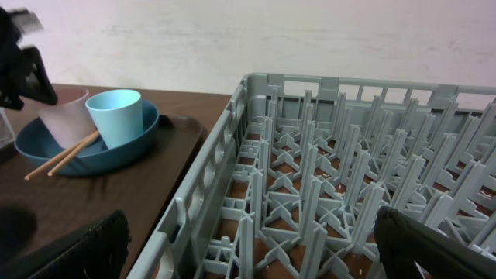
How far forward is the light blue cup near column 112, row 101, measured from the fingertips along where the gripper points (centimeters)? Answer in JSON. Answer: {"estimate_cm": 31.4}
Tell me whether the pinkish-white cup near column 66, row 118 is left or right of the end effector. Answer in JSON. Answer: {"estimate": "left"}
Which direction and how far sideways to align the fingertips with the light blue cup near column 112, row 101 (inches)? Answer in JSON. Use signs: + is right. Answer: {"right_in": -8.4}
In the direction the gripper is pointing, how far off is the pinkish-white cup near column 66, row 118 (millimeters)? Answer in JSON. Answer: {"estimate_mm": 275}
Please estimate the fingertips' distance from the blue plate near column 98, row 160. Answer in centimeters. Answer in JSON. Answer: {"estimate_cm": 30.9}
